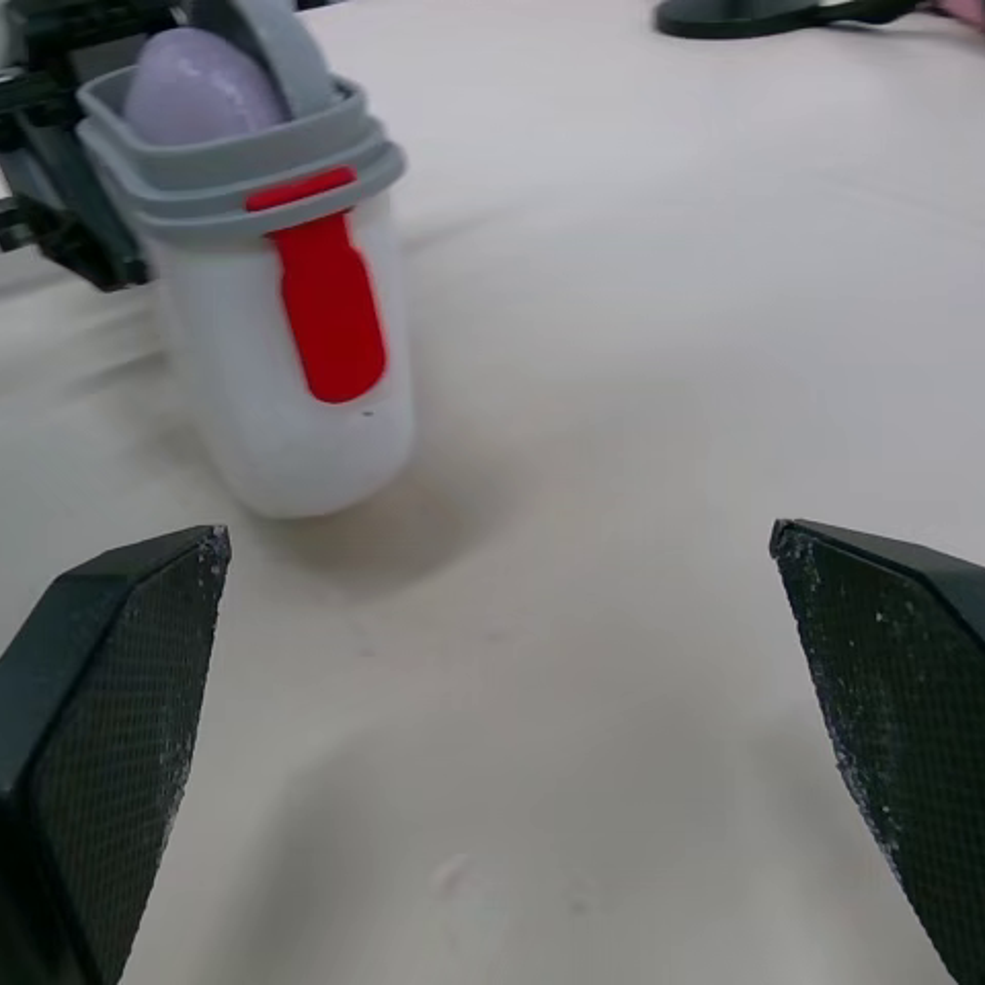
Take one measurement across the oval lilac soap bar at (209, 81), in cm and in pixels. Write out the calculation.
Real size ≈ 2.5 cm
Edge pixels: (128, 98), (263, 71)
Size in the image = √((263 − 128)² + (98 − 71)²) = 138 px
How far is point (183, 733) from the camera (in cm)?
8.6
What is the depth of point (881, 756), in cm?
7.8
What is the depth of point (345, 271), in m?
0.140
